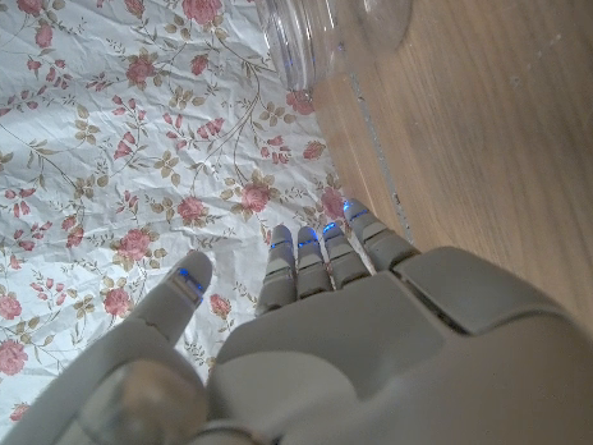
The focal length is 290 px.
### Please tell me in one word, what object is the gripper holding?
Nothing

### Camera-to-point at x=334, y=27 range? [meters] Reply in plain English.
0.179m or so.

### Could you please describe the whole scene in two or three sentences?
A grey robotic hand with blue lights near its fingertips reaches over a surface. Part of the surface is covered by a wrinkled white cloth with pink roses and brownish leaves, and the rest is bare wood grain. A clear, transparent container is partly visible at the top of the view.

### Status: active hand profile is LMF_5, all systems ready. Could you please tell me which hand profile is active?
It is LMF_5.

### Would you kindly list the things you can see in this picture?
I can see a grey robotic hand, a floral cloth, a wood-grain surface and a clear container.

